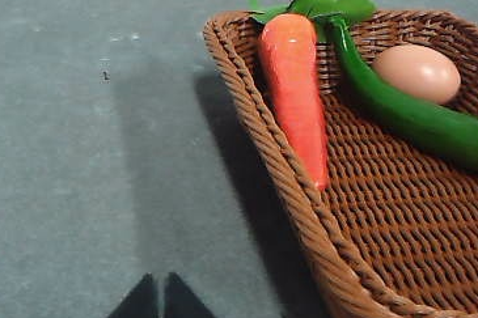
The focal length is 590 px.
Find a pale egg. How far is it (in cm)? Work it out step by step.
Pixel: (418, 73)
Opposite edges: (381, 52), (459, 91)
Apparent size = sqrt((459 - 381)^2 + (91 - 52)^2) = 87 px
Real size ≈ 5.7 cm
Distance from the camera = focal length * real size / apparent size = 590 * 5.7 / 87 = 38.7 cm
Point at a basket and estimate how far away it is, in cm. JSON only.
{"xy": [415, 251], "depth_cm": 29.8}
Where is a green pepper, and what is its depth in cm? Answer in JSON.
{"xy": [434, 124], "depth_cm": 36.2}
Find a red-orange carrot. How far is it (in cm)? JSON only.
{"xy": [299, 94], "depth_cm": 36.0}
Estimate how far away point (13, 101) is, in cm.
43.8
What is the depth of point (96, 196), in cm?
34.5
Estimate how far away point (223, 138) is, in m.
0.405
